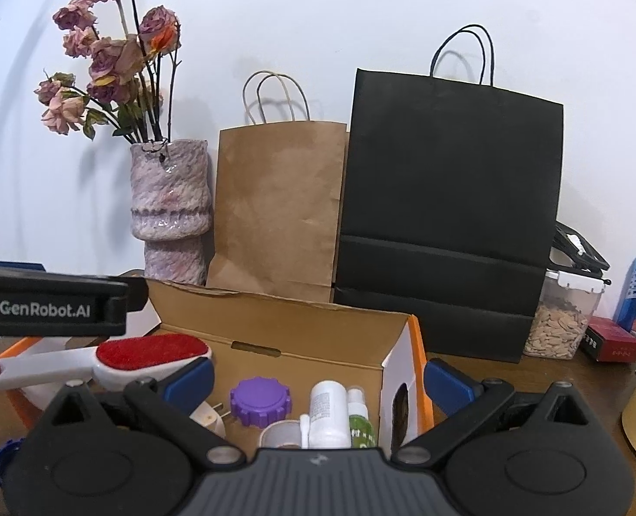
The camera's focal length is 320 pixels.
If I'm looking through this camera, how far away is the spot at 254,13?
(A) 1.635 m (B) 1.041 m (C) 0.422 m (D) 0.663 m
(C)
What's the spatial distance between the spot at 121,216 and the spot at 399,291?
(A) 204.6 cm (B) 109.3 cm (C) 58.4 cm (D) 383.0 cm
(C)
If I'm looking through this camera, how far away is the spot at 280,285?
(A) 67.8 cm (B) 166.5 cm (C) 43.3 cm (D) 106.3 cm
(C)
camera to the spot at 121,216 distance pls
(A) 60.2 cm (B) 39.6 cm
(A)
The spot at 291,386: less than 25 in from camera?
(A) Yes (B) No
(A)
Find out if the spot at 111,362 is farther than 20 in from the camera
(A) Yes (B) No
(B)
